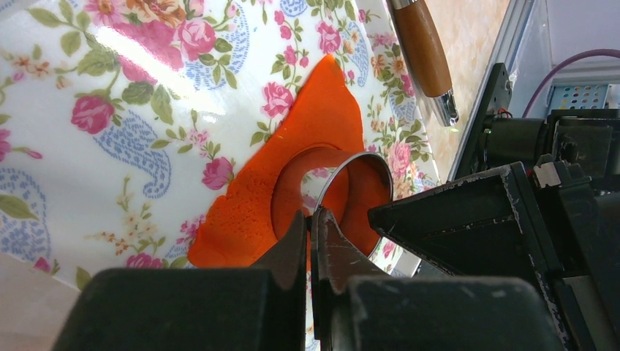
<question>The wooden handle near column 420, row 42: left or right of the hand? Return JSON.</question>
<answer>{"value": "right"}</answer>
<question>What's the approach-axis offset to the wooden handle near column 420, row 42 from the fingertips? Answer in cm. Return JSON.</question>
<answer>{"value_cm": 14.4}</answer>
